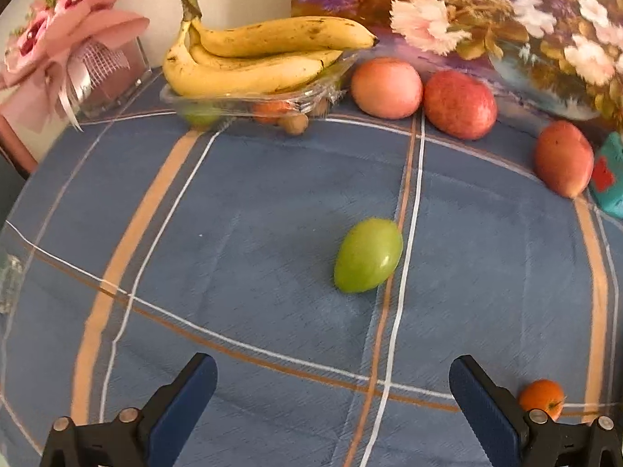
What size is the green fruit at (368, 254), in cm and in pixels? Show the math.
Real span ≈ 4.6 cm
Endpoints: (357, 292), (380, 219)
Span in the image = √((380 - 357)² + (292 - 219)²) = 77 px
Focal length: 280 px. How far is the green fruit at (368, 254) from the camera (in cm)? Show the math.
Depth = focal length × real span / span in the image = 280 × 4.6 / 77 = 16.7 cm
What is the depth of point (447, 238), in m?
0.192
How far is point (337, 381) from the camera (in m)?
0.159
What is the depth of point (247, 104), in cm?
19.9
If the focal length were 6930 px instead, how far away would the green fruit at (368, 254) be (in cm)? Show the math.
Depth = focal length × real span / span in the image = 6930 × 4.6 / 77 = 414.0 cm
